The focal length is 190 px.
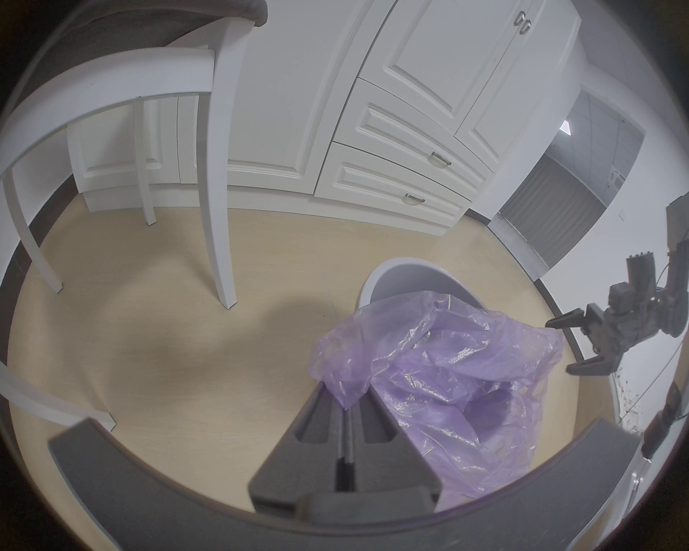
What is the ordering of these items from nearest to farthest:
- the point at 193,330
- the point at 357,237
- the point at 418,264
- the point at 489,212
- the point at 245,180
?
the point at 418,264
the point at 193,330
the point at 245,180
the point at 357,237
the point at 489,212

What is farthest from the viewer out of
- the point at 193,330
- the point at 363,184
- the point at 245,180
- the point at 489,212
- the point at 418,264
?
the point at 489,212

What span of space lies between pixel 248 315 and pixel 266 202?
1.242 ft

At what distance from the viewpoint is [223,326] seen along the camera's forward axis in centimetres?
30.8

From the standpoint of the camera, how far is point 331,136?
428mm

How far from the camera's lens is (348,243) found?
616mm

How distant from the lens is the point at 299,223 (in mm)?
592

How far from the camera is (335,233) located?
62.9cm

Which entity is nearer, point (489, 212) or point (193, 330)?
point (193, 330)

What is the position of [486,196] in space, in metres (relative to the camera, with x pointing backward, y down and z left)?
(-1.617, -0.864, -1.544)

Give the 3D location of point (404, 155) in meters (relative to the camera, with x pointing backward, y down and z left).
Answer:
(-0.526, -0.393, -0.194)

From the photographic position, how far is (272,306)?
376mm

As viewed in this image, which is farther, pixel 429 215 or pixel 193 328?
pixel 429 215

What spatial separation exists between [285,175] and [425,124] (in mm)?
456

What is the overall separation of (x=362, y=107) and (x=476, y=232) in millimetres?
1635

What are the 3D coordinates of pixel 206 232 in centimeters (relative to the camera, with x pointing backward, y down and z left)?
(-20.5, -5.7, 17.9)

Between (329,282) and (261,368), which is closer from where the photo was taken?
(261,368)

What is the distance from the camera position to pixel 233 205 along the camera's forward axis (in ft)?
1.671

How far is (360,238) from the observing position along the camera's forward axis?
66.3 centimetres

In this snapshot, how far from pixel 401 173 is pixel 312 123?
341 mm

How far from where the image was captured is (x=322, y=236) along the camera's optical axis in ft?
1.930

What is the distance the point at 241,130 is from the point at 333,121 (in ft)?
0.763

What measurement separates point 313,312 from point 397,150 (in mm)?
541
